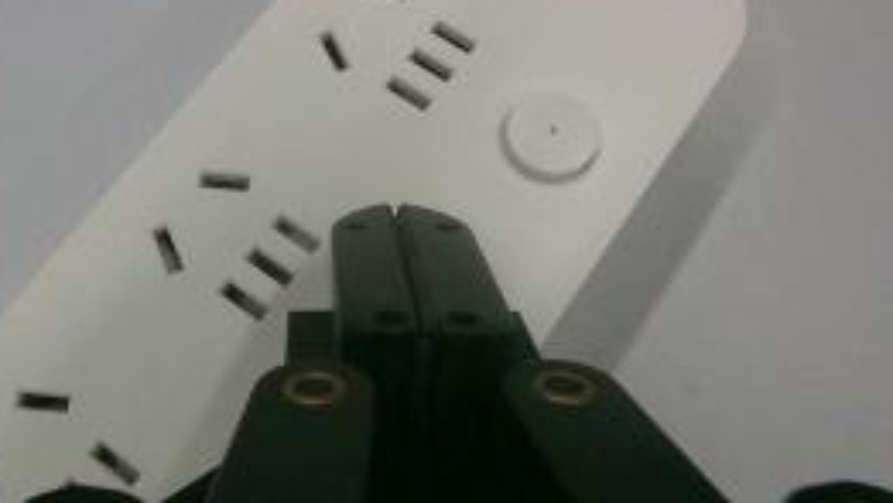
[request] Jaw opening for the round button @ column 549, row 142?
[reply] roughly 0.6 in
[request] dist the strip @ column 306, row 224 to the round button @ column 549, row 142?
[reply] roughly 1.6 in
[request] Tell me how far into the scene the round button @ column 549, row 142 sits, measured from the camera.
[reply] roughly 4.5 in
